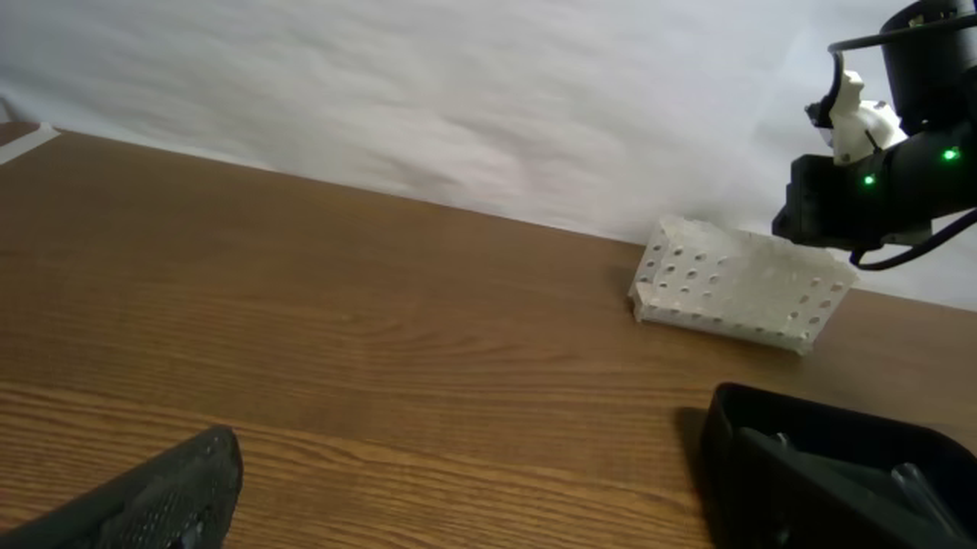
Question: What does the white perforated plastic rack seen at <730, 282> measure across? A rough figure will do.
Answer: Approximately 10 cm.

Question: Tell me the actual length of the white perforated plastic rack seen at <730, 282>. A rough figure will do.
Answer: Approximately 18 cm.

